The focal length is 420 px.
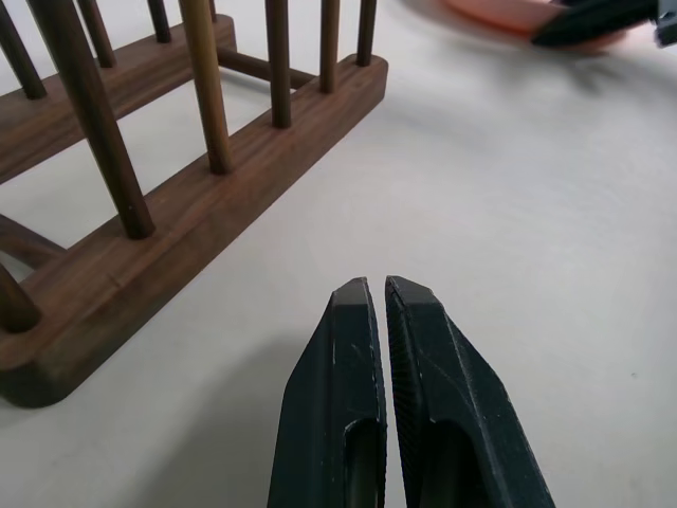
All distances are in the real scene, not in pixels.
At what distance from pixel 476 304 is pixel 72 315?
0.122 meters

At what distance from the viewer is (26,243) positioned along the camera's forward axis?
13.8 centimetres

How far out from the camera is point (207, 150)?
5.80 inches

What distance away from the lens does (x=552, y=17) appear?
0.287m

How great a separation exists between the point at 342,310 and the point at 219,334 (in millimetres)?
63

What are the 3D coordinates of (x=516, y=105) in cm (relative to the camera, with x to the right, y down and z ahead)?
(10.3, -8.8, 24.1)

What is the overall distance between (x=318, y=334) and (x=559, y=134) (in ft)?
0.673

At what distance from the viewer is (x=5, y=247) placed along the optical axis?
13.8 cm

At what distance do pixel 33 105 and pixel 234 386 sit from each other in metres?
0.157

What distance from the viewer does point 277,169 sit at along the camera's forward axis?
16.6cm

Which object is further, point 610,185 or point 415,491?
point 610,185

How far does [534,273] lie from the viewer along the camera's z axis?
0.505ft

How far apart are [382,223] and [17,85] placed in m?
0.219

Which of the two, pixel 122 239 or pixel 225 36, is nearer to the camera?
pixel 122 239

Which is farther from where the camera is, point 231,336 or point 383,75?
point 383,75

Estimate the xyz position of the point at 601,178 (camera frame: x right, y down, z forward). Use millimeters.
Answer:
(125, -37, 197)

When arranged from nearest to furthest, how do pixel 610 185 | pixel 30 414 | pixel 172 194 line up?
1. pixel 30 414
2. pixel 172 194
3. pixel 610 185

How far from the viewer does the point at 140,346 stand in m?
0.124

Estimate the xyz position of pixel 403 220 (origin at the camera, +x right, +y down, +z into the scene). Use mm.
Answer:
(26, -14, 169)

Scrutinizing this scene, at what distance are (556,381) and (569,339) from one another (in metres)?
0.018

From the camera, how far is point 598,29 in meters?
0.275

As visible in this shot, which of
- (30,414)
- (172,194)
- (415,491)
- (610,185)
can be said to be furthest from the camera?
(610,185)

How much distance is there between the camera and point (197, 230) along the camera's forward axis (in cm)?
13.6
